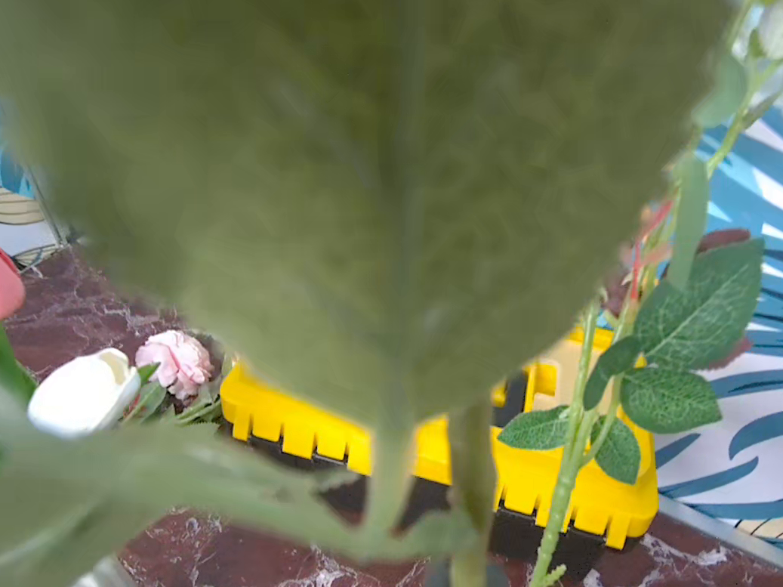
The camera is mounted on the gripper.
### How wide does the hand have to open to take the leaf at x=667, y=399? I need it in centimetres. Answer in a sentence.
To grasp the leaf at x=667, y=399, the gripper must open about 3.8 centimetres.

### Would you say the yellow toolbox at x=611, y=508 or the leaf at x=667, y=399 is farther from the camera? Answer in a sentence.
Of the yellow toolbox at x=611, y=508 and the leaf at x=667, y=399, the one farther from the camera is the yellow toolbox.

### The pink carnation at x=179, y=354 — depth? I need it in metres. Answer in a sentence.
Along the camera's viewing axis, the pink carnation at x=179, y=354 is 0.547 metres out.

